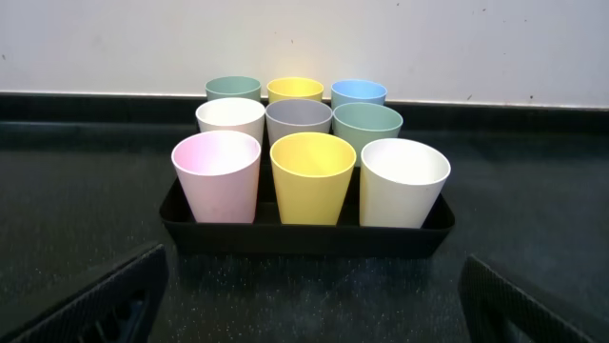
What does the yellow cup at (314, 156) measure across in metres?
0.063
